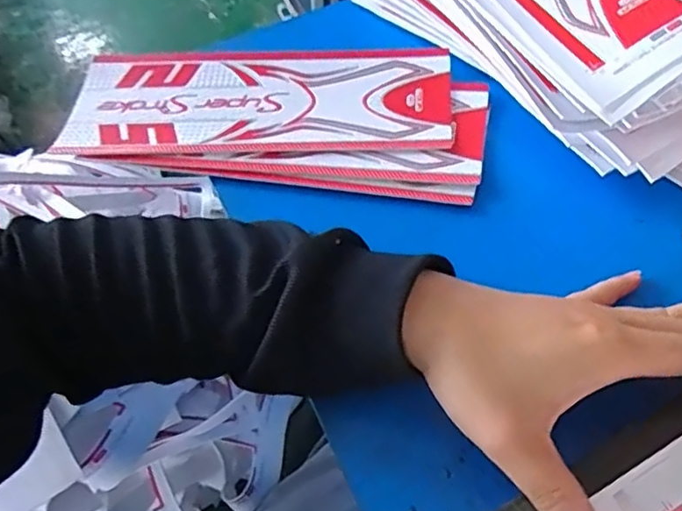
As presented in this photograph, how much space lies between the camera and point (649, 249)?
0.335m

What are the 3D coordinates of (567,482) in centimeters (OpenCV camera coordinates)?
(9.0, 9.0, 23.3)

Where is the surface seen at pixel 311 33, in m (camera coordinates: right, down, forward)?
(-0.023, -0.189, 0.526)

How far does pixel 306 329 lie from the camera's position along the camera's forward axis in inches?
11.14

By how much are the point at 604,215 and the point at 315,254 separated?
0.182 meters

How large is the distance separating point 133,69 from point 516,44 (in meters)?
0.287

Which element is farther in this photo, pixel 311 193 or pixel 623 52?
pixel 311 193

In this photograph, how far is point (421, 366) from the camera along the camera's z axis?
26.8cm

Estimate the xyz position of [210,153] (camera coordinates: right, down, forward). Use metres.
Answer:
(-0.086, -0.069, 0.429)

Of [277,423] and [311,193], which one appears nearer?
[311,193]

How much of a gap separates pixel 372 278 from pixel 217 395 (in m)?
0.413

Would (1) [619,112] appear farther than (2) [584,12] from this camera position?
No

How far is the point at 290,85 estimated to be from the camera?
45.4 centimetres

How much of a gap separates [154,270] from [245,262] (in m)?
0.048

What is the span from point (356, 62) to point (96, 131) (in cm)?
18.8

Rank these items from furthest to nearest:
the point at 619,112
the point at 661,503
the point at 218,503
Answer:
the point at 218,503 → the point at 619,112 → the point at 661,503

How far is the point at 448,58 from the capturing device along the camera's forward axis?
17.32 inches

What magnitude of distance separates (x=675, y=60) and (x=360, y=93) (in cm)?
21.1

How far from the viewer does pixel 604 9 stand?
0.351 meters

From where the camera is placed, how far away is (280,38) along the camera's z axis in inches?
20.50

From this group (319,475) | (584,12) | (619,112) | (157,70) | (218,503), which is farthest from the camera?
(218,503)

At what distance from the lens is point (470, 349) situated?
0.258 meters

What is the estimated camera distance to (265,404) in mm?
660
